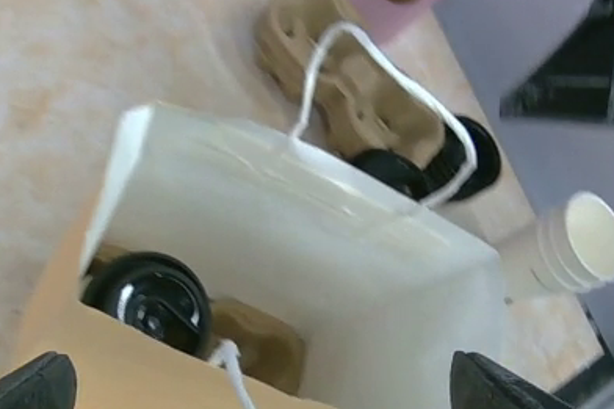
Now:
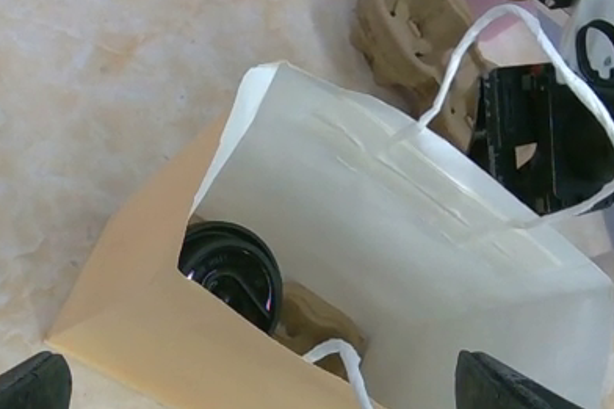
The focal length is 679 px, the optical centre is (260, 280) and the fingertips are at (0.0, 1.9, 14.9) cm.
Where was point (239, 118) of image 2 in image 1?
[122, 157]
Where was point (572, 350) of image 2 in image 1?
[474, 320]
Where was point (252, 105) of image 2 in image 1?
[134, 144]
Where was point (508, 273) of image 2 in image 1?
[408, 258]
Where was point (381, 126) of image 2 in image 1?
[260, 144]
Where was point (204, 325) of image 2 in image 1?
[129, 352]
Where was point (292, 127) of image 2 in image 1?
[181, 157]
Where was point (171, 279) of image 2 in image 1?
[80, 315]
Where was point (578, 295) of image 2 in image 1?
[471, 269]
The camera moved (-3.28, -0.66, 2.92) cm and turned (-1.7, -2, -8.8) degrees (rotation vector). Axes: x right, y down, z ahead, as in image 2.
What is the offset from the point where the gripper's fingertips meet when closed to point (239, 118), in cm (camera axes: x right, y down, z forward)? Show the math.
In image 1: (122, 157)
Lens distortion: small
Corrected for the turn = (122, 157) rotated by (1.7, 2, 8.8) degrees = (168, 119)
Shift in x = 168 - 239 = -71 px
Pixels from centre = 168 - 260 = -92 px
Depth = (focal length × move right - pixels from centre × move ahead) / shift = (679 × (-3.28) - (-92) × 2.92) / (-71) = (-2227.12 - (-268.64)) / (-71) = -1958.48 / (-71) = 27.6 cm
Right of the camera = (x - centre x) × depth / focal length = (239 - 260) × 27.6 / 679 = -0.9 cm
Down from the camera = (y - centre y) × depth / focal length = (118 - 280) × 27.6 / 679 = -6.6 cm
From the fingertips = (right, down, depth) - fingertips = (-0.9, -6.6, 27.6) - (0.0, 1.9, 14.9) = (-0.9, -8.5, 12.7) cm
Between the fingers? no
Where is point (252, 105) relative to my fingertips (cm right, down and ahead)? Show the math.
In image 1: (134, 144)
Lens distortion: small
Corrected for the turn = (134, 144) rotated by (1.7, 2, 8.8) degrees = (181, 108)
Shift in x = 181 - 252 = -71 px
Pixels from centre = 181 - 260 = -79 px
Depth = (focal length × move right - pixels from centre × move ahead) / shift = (679 × (-3.28) - (-79) × 2.92) / (-71) = (-2227.12 - (-230.68)) / (-71) = -1996.44 / (-71) = 28.1 cm
Right of the camera = (x - centre x) × depth / focal length = (252 - 260) × 28.1 / 679 = -0.3 cm
Down from the camera = (y - centre y) × depth / focal length = (105 - 280) × 28.1 / 679 = -7.2 cm
From the fingertips = (right, down, depth) - fingertips = (-0.3, -7.2, 28.1) - (0.0, 1.9, 14.9) = (-0.3, -9.1, 13.2) cm
Between the fingers? no
